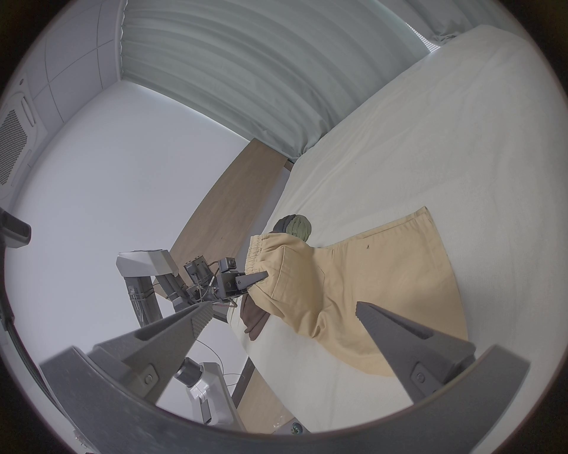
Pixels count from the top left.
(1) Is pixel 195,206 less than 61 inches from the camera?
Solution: Yes
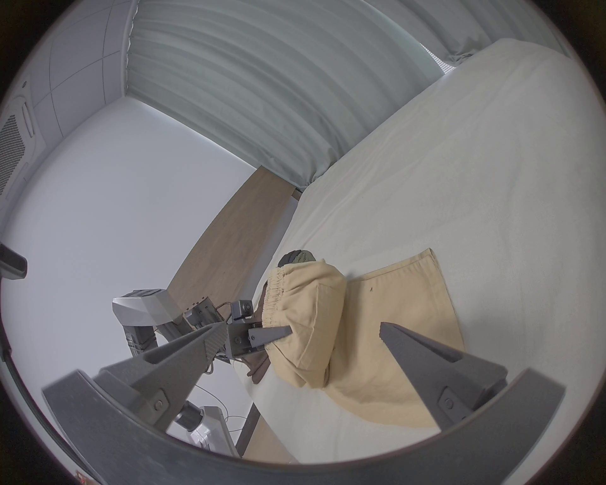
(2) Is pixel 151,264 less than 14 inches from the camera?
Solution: No
